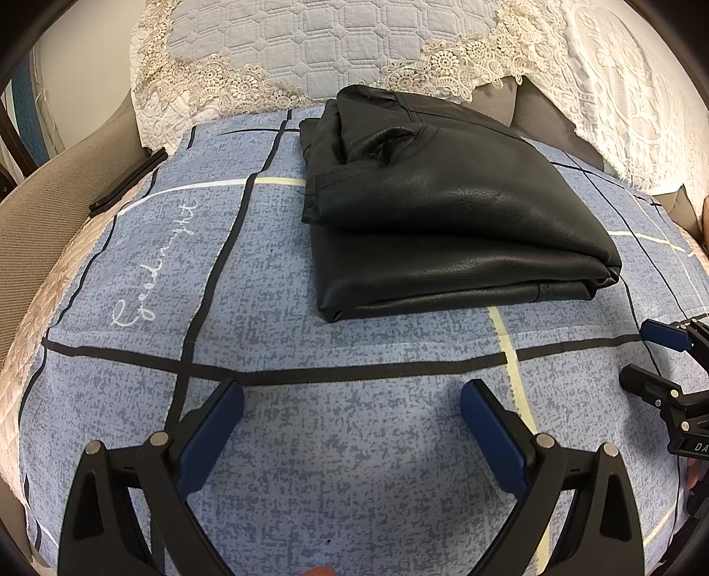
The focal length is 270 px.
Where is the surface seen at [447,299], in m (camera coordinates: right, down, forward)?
(0.047, -0.002, 0.127)

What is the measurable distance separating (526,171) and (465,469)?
0.526 ft

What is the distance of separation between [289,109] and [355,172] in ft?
1.141

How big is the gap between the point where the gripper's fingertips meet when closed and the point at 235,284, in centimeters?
7.8

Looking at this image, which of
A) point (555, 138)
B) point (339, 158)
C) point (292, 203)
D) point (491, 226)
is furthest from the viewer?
point (555, 138)

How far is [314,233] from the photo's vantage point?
139 mm

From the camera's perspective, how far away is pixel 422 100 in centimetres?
19.5

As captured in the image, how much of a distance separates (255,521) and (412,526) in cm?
5.8

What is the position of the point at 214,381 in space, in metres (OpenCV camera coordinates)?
(-0.060, 0.034, 0.106)

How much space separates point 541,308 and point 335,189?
135 millimetres

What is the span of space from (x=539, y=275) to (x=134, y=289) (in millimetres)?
241

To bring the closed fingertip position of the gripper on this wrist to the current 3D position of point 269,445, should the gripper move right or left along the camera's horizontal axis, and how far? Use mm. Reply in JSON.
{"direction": "left", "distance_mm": 31}

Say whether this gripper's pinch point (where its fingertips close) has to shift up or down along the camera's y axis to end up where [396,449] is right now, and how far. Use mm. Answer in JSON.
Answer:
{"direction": "down", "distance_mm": 21}

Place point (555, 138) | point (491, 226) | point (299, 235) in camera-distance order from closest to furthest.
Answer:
point (491, 226), point (299, 235), point (555, 138)

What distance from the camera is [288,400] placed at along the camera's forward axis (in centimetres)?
10.4

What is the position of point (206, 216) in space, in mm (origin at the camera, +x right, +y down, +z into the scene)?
(-110, -66, 179)

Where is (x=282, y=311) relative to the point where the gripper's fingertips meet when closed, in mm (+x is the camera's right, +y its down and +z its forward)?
(-33, -31, 0)

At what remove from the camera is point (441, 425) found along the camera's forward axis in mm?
97

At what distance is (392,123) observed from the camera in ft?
0.501

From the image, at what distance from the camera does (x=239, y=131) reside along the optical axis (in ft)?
0.923

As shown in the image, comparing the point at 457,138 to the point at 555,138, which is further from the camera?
the point at 555,138

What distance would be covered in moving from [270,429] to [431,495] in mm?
67

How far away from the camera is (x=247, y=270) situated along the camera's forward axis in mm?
147

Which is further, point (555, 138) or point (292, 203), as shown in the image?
point (555, 138)

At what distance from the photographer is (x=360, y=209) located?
107 millimetres

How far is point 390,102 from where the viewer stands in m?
0.188

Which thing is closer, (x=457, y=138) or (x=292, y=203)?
(x=457, y=138)
